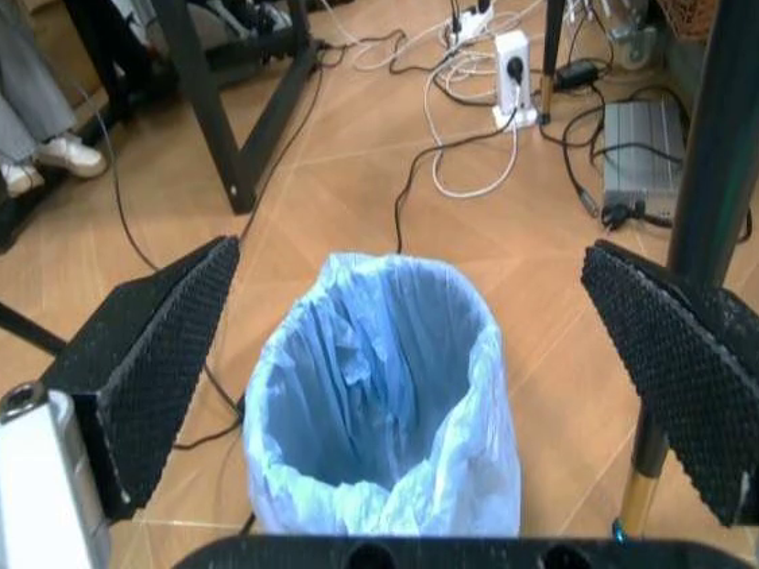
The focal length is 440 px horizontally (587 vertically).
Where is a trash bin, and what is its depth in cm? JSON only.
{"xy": [380, 426], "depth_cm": 56.6}
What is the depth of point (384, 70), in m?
1.484
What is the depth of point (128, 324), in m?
0.085
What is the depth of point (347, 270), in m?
0.482
